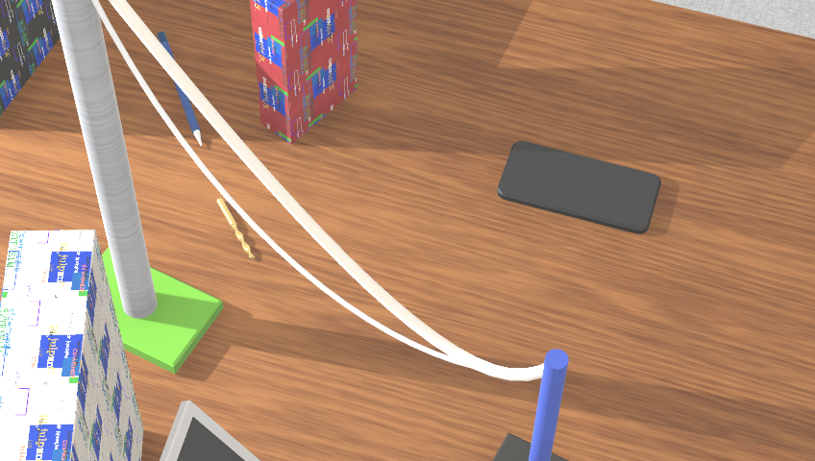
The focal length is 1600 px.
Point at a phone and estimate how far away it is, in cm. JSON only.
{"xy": [580, 187], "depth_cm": 145.8}
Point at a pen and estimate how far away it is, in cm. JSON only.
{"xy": [183, 98], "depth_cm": 151.5}
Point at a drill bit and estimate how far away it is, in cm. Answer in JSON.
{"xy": [234, 226], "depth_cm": 143.1}
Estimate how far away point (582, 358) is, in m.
1.360
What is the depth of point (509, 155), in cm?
148.0
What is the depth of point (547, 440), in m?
1.181
